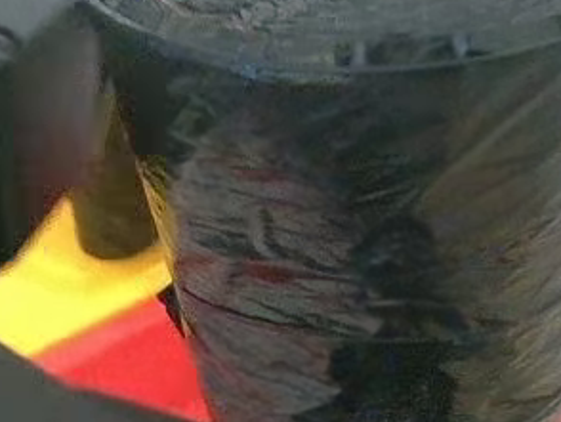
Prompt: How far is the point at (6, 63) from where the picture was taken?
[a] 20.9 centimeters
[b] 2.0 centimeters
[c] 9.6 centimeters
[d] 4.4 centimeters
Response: c

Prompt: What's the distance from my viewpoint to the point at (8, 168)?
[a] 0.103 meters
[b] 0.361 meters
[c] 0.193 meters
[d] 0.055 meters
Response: a

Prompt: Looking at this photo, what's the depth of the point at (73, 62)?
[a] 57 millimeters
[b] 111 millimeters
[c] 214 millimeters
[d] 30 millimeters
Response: b

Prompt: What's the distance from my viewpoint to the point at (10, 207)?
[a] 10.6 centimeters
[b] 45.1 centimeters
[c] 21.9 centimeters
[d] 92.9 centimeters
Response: a

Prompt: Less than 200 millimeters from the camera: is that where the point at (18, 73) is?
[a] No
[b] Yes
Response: b

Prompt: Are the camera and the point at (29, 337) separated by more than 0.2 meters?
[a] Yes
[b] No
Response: a

